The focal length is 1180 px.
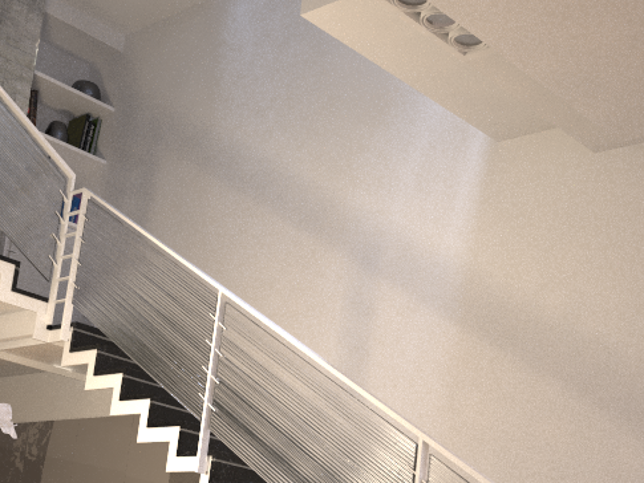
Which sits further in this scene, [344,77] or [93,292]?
[344,77]

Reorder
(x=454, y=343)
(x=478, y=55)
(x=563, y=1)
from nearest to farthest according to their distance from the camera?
(x=563, y=1) < (x=478, y=55) < (x=454, y=343)

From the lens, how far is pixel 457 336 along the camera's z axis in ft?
20.9

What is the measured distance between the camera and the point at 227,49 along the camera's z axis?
8.64 m

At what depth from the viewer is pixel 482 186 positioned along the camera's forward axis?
21.6ft

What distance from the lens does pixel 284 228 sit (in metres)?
7.62

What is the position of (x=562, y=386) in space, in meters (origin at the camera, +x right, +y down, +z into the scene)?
(1.19, 0.72, 5.80)

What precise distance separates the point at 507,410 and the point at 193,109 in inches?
149

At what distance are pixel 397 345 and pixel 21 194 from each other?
2.60 meters

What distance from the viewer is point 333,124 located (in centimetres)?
760

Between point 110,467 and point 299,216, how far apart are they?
80.0 inches

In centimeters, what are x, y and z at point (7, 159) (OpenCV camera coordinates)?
(-196, -50, 742)

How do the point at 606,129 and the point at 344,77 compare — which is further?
the point at 344,77

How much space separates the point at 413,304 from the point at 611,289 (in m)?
1.25

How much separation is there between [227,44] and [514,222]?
3150 millimetres

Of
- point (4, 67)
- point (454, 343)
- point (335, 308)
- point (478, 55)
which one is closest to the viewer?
point (478, 55)

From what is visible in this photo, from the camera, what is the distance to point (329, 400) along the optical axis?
18.2ft

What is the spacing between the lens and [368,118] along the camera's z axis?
291 inches

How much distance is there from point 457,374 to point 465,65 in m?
1.61

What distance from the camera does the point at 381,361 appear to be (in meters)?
6.68

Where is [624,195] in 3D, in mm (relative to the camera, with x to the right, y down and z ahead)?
(1501, -222, 5926)

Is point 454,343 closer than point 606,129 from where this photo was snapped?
No

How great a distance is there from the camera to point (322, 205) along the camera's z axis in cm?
744
